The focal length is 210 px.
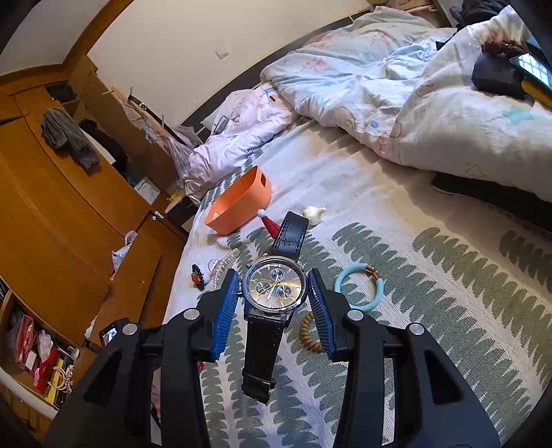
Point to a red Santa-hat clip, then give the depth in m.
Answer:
[270,223], 0.361 m

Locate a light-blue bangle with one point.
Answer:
(358,287)

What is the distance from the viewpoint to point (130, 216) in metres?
1.335

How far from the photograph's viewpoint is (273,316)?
0.104 meters

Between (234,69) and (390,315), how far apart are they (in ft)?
5.992

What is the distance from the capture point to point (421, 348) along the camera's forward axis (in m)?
0.051

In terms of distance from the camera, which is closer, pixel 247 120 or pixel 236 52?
pixel 247 120

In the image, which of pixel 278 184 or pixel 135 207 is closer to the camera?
pixel 278 184

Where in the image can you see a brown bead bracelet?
(307,336)

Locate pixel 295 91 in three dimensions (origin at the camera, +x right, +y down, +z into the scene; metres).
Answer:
(0.104, -0.595, 0.846)

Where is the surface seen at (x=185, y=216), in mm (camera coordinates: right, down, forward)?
(-730, -41, 1681)

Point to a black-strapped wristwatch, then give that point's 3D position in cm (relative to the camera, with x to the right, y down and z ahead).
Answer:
[274,288], at (0.1, 3.5, 10.8)

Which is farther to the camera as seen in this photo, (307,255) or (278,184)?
(278,184)

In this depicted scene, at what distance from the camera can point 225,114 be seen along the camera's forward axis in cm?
119.4

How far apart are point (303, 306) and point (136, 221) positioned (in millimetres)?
1550

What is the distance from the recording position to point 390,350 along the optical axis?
60 millimetres

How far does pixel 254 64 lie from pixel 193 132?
0.735 metres

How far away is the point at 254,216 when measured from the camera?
0.541 metres

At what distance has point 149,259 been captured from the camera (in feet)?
3.712

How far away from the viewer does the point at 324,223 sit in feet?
1.149

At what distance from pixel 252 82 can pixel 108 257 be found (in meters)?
1.607
